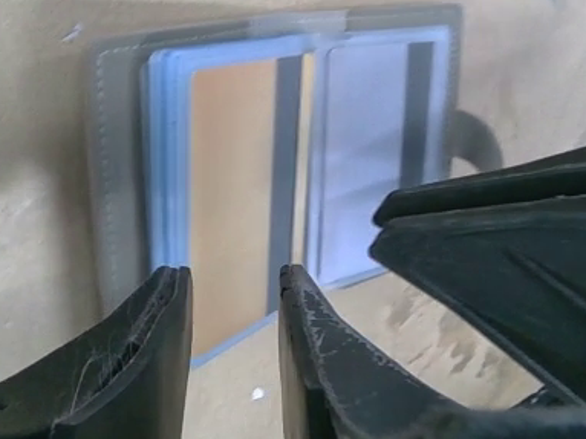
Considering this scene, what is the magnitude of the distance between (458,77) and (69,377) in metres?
0.228

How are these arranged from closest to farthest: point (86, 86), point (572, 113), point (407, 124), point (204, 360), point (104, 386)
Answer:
point (104, 386), point (86, 86), point (204, 360), point (407, 124), point (572, 113)

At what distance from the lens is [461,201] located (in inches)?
7.48

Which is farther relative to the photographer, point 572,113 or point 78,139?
point 572,113

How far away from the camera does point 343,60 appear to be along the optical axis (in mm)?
226

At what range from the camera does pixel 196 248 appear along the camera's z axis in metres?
0.209

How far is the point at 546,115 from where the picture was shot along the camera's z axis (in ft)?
1.088

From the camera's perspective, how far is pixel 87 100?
0.175 metres

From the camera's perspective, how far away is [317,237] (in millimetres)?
244

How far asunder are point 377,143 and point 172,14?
0.321 feet

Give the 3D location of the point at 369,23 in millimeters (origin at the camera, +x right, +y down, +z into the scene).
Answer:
(27, -71, 234)

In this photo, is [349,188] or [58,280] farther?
[349,188]

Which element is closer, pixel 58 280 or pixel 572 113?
pixel 58 280

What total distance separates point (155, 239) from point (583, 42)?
252mm

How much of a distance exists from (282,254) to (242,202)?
0.029 metres

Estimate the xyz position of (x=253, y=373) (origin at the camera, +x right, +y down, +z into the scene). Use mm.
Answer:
(-15, 58, 252)

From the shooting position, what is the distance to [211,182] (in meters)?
0.206

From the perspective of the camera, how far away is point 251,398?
0.255 metres

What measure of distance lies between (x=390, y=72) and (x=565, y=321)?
0.110 m

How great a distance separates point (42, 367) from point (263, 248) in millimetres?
144

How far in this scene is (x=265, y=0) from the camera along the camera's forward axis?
0.663ft

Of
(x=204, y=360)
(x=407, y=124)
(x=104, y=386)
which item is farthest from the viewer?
(x=407, y=124)

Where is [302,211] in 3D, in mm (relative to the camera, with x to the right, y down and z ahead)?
(3, -3, 235)
